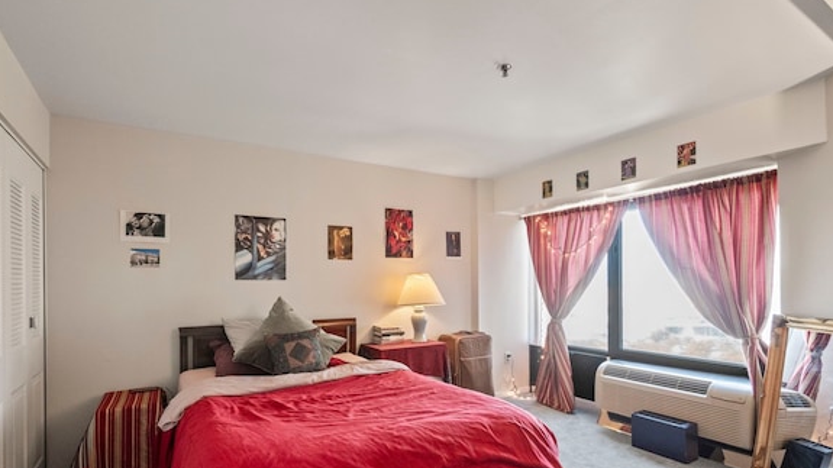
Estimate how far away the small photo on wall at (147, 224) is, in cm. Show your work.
Opposite edges: (120, 225), (168, 226)
Physical size ~ 36.9 cm
Size in the image = sqrt((168 - 120)**2 + (226 - 225)**2) = 48 px
Focal length ~ 410 px
Distance = focal length * physical size / size in the image = 410 * 36.9 / 48 = 315.2 cm
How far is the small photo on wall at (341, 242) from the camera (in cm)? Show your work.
Opposite edges: (340, 225), (340, 260)
Physical size ~ 34.5 cm
Size in the image = 260 - 225 = 35 px
Distance = focal length * physical size / size in the image = 410 * 34.5 / 35 = 404.1 cm
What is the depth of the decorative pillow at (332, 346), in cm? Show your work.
Opposite edges: (325, 330), (325, 363)
Physical size ~ 27.5 cm
Size in the image = 363 - 330 = 33 px
Distance = focal length * physical size / size in the image = 410 * 27.5 / 33 = 341.7 cm
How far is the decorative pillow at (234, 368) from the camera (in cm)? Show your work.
Opposite edges: (215, 371), (261, 372)
Physical size ~ 33.0 cm
Size in the image = sqrt((261 - 215)**2 + (372 - 371)**2) = 46 px
Distance = focal length * physical size / size in the image = 410 * 33.0 / 46 = 294.1 cm
